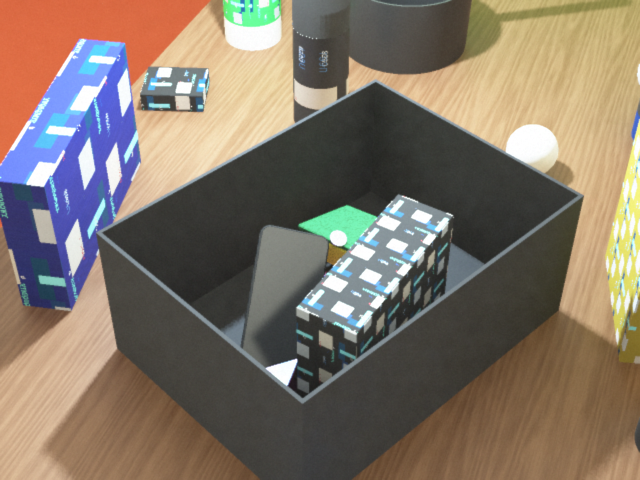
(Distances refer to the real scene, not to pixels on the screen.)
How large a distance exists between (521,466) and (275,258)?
0.327 m

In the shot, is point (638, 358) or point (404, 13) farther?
point (404, 13)

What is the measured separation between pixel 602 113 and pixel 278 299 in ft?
2.109

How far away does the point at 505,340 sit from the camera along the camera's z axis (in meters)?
1.138

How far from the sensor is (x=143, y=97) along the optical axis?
1.484 metres

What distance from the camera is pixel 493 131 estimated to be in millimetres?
1466

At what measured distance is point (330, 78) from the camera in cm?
140.3

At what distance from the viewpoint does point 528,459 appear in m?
1.053

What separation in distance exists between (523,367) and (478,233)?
179 millimetres

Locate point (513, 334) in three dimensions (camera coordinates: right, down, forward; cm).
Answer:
(21.0, 10.3, 114.6)

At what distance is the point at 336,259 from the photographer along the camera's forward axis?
3.833 feet

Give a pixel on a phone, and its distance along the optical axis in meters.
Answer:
(281, 291), 1.105 meters

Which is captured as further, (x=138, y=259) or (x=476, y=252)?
(x=476, y=252)

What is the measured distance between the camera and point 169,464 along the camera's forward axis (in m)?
1.046

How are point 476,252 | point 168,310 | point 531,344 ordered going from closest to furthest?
point 168,310 < point 531,344 < point 476,252

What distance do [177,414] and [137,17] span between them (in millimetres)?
2014

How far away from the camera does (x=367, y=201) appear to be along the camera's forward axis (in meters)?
1.347

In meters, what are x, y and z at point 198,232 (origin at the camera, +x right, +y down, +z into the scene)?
(-0.133, -0.008, 1.155)
